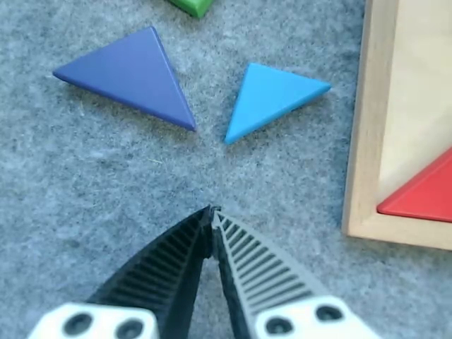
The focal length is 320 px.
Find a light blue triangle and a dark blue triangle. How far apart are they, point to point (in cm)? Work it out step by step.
Light blue triangle: at (272, 99), depth: about 12.5 cm
Dark blue triangle: at (131, 74), depth: about 13.0 cm
Difference in the image plane: about 5.8 cm
Depth difference = 13.0 - 12.5 = 0.5 cm
Distance = sqrt(difference in the image plane^2 + depth difference^2) = sqrt(5.8^2 + 0.5^2) = 5.8 cm
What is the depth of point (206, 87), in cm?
13.7
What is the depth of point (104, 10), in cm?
14.4
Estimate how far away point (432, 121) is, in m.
0.127
